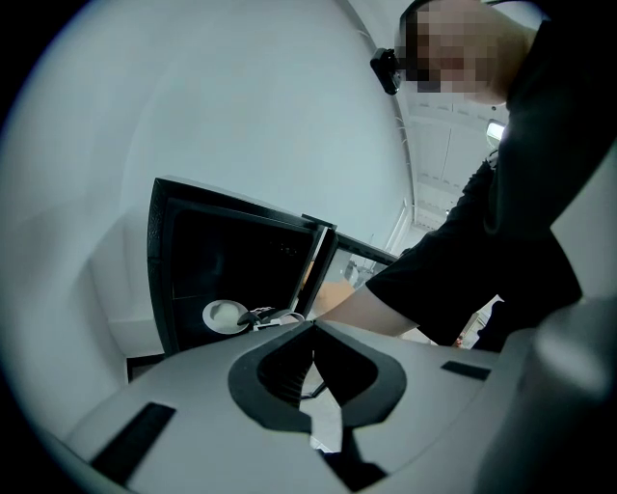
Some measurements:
**Looking at this photo, what's the depth of the fridge located at (232, 260)?**
The distance between the camera and the fridge located at (232, 260) comes out to 520mm.

**What's the depth to the spot at pixel (338, 124)?**
From where the picture was taken, the spot at pixel (338, 124) is about 904mm away.

**So how far away from us is the spot at pixel (429, 172) in this picture?**
The spot at pixel (429, 172) is at a depth of 2343mm.

**depth of the plate located at (225, 315)**
The camera is separated from the plate located at (225, 315) by 400mm.

**From the camera, how far is the spot at pixel (410, 234)?**
The photo places the spot at pixel (410, 234) at a depth of 4657mm.

**What's the camera's distance to the spot at pixel (378, 215)?**
Along the camera's viewing axis, the spot at pixel (378, 215) is 2224mm out.

